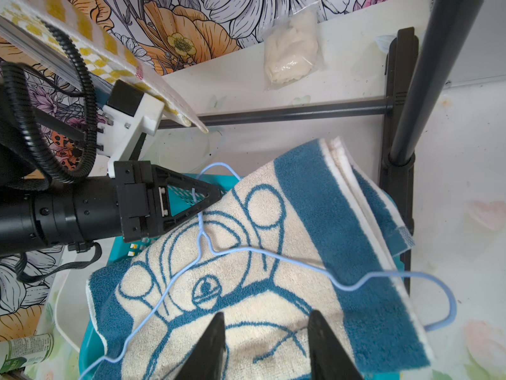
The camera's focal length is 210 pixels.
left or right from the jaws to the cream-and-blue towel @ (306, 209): right
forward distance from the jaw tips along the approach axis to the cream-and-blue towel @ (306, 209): 111 millimetres
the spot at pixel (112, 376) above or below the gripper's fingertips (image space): below
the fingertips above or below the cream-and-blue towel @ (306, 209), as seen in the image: below
